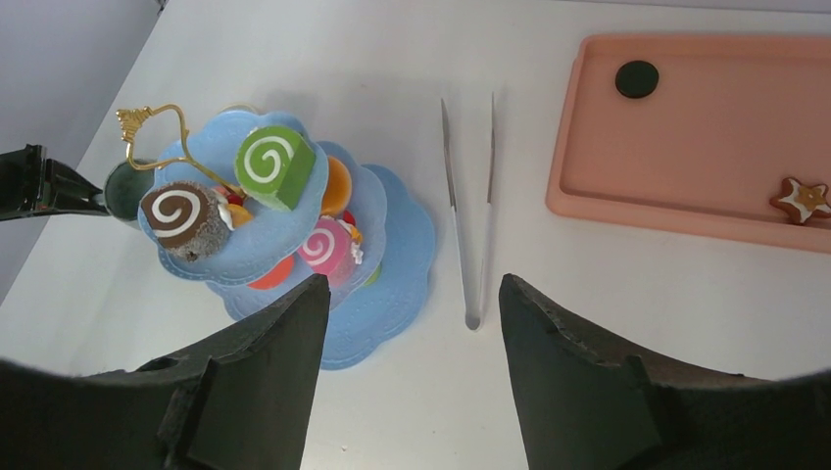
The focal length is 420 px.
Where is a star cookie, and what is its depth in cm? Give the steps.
Location: (801, 201)
Endpoints: (797, 223), (805, 185)
Span in pixels = sqrt((805 - 797)^2 + (223 - 185)^2) = 39 px
Physical span: about 3.9 cm
Distance = focal length * physical span / span in pixels = 420 * 3.9 / 39 = 42.0 cm
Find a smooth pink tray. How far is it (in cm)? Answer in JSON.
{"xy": [676, 159], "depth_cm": 46.2}
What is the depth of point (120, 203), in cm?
52.4
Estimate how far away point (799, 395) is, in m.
0.04
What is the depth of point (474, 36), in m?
0.59
